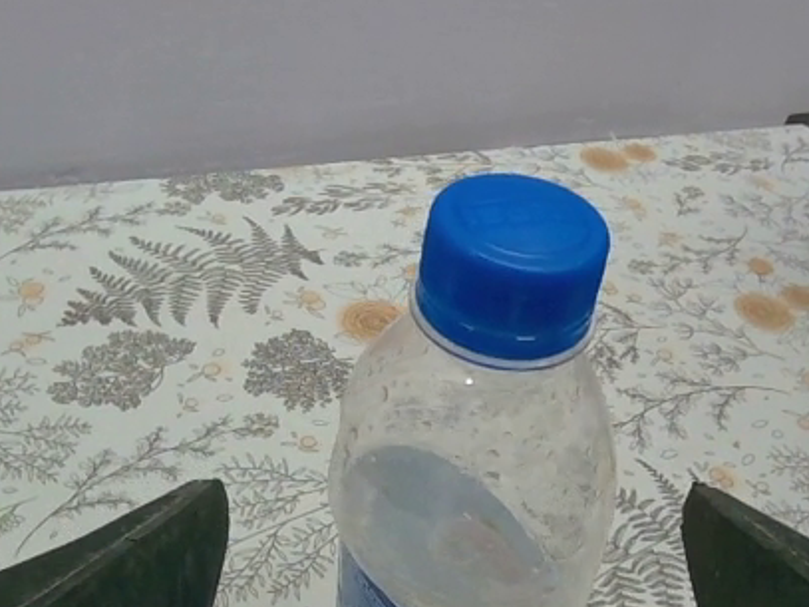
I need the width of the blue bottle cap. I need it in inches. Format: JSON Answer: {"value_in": 1.1}
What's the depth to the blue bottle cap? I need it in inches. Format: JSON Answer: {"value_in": 4.7}
